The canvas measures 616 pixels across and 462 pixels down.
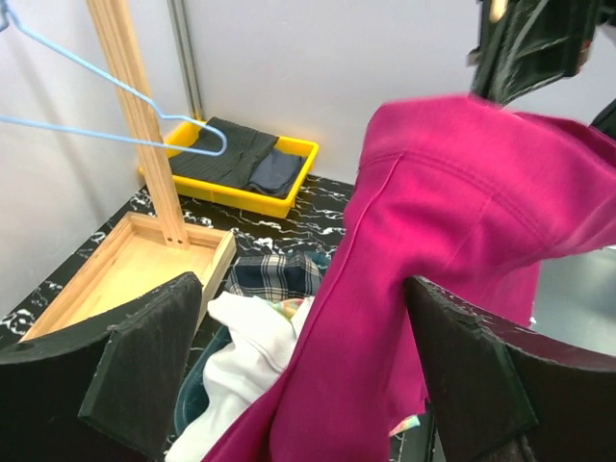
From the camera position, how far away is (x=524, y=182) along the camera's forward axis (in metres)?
0.150

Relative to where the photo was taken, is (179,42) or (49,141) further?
(179,42)

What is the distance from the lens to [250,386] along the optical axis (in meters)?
0.461

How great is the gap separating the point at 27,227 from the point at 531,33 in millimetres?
773

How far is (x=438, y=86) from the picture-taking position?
0.782m

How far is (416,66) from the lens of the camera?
2.528 feet

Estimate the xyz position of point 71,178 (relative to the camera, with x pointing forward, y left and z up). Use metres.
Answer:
(0.715, 0.457, 0.108)

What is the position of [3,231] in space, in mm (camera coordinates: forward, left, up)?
(615, 508, 5)

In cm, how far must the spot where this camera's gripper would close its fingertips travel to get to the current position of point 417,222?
5.1

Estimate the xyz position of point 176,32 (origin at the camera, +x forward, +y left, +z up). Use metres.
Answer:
(0.873, 0.312, 0.476)

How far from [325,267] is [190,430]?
1.076ft

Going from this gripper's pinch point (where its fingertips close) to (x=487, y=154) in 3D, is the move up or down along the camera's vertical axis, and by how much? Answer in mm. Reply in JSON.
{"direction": "up", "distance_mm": 52}

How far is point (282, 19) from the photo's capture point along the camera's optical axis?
2.619 ft

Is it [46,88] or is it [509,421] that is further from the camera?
[46,88]

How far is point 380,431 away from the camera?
15.0 centimetres

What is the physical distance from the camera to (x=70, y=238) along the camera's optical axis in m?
0.754

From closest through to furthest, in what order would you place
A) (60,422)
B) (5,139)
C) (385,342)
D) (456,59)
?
(60,422) < (385,342) < (5,139) < (456,59)

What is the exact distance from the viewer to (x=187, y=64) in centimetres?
92.9

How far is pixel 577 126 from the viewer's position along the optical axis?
312 mm

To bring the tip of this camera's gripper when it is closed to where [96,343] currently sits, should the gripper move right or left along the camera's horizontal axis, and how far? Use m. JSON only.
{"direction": "left", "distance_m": 0.042}

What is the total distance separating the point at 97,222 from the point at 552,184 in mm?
865

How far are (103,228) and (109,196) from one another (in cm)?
7.1

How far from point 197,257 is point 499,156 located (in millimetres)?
688

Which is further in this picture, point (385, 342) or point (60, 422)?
point (385, 342)

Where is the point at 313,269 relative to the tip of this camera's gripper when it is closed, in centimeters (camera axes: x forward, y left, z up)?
(48.9, -0.8, -3.9)

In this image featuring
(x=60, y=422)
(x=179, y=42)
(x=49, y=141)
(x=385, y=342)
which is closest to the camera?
(x=60, y=422)

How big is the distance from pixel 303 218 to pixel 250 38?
0.427 meters
